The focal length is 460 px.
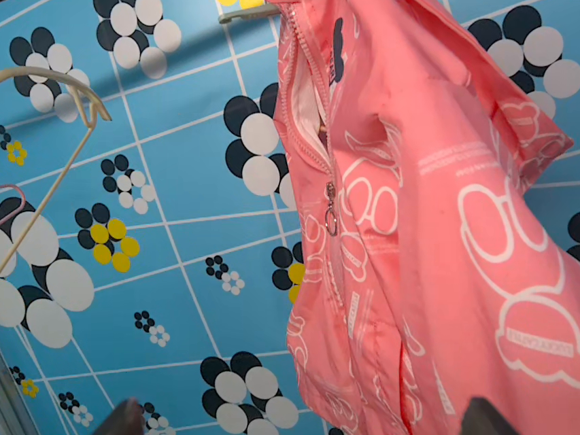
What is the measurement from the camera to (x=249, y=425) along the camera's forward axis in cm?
82.1

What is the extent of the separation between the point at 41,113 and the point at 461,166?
712 millimetres

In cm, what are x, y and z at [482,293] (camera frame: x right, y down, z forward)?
(7.3, 2.6, 17.7)

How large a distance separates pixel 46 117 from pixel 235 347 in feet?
1.510

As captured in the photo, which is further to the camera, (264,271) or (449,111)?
(264,271)

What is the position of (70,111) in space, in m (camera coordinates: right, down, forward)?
(-0.340, -0.157, 0.694)

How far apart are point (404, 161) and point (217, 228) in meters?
0.528

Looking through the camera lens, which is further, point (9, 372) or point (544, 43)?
point (9, 372)

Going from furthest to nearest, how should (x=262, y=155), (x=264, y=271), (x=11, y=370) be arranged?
1. (x=11, y=370)
2. (x=264, y=271)
3. (x=262, y=155)

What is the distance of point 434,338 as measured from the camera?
0.636 ft

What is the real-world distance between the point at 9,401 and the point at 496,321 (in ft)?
3.307

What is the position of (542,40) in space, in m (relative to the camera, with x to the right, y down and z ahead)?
(0.295, -0.194, 0.513)

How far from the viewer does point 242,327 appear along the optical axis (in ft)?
2.479

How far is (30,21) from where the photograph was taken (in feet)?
2.160

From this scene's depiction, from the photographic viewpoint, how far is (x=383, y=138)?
227mm

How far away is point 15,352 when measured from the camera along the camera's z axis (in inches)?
35.36

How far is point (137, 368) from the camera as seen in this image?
0.840 metres

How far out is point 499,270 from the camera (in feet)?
0.565

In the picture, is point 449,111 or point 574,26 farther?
point 574,26

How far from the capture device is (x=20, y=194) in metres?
0.770

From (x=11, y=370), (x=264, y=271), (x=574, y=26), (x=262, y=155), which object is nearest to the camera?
(x=574, y=26)

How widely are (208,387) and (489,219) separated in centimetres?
72.5

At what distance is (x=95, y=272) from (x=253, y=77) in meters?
0.427
